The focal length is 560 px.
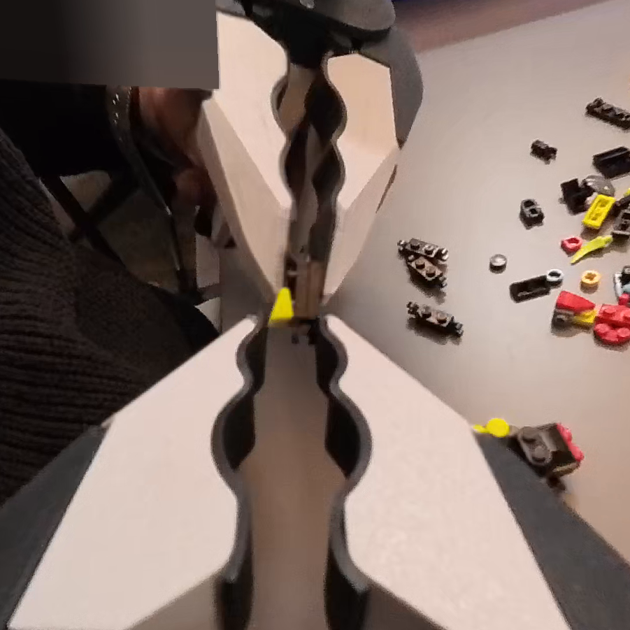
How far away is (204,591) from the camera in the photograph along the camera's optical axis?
6.5cm

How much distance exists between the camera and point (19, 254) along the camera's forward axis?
0.755 feet

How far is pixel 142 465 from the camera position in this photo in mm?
84

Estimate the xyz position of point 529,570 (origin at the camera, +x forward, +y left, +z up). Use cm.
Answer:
(6.9, -2.7, -3.3)

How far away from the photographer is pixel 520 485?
3.26 inches

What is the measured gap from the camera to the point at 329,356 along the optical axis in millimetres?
123

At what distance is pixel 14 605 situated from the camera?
2.44 inches

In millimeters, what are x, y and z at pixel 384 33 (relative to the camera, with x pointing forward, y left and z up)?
(219, -25, 101)

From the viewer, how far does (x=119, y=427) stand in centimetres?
9.2

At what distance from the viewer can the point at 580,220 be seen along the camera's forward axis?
290 millimetres

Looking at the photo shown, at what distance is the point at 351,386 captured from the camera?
105 millimetres
